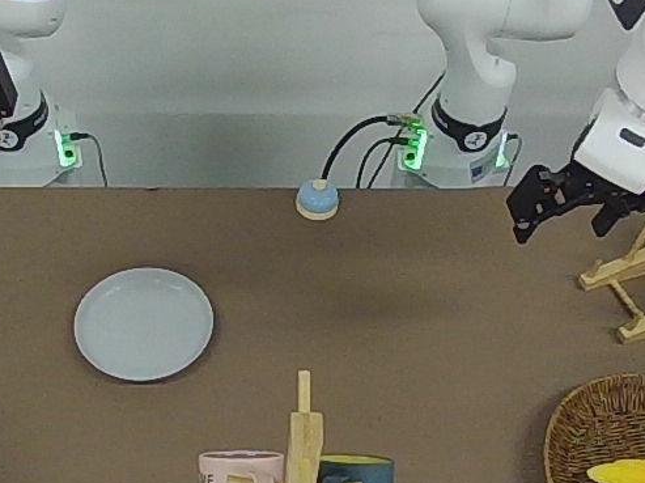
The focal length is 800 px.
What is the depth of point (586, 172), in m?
0.748
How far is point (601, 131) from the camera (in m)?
0.671
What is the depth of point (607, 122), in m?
0.673
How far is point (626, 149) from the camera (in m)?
0.664
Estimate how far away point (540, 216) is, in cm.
80.8
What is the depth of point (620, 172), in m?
0.664
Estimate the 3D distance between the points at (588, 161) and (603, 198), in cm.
14.3
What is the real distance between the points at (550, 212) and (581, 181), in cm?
4.5
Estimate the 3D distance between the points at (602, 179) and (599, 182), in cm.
0.4
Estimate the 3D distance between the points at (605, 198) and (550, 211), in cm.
5.7
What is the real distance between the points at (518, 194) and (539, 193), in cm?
3.4
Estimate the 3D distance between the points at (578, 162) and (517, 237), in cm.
11.4
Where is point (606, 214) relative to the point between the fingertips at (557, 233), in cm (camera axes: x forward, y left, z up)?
-1.6, -4.6, 1.9
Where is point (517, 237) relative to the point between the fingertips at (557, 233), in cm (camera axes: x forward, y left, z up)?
-2.0, 5.1, -0.7
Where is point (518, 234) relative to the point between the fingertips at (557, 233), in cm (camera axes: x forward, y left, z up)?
-2.6, 5.1, -0.5
